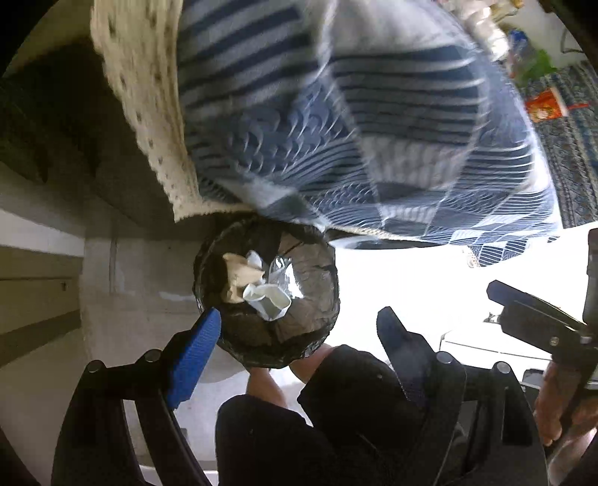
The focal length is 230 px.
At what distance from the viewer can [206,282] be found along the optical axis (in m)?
0.34

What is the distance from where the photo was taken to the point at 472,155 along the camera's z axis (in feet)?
0.35

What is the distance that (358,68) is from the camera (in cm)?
6.7

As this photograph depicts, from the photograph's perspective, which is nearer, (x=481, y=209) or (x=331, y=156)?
(x=331, y=156)

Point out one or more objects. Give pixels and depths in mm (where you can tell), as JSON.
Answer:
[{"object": "white crumpled paper", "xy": [269, 299], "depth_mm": 403}, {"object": "black liner", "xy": [310, 337], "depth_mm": 383}, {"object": "shiny foil wrapper", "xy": [288, 273], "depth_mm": 427}, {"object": "beige crumpled paper", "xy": [239, 273], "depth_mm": 389}, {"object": "lace hem", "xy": [150, 112]}]

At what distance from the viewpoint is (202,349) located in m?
0.09

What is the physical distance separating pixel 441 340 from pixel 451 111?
1.63 metres

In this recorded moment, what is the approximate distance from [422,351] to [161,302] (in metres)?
0.86

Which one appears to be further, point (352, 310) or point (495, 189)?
point (352, 310)

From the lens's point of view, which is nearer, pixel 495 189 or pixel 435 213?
pixel 495 189

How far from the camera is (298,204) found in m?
0.25

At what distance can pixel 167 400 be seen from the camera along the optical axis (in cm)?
5.5

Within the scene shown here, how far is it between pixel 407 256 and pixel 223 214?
105.0 cm

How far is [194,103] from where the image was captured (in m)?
0.08

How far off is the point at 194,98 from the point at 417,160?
0.14 meters

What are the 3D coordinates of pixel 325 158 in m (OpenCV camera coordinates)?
(0.018, -0.065, 0.155)

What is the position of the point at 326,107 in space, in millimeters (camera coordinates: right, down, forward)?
(13, -69, 97)

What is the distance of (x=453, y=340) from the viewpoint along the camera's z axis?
4.158 feet
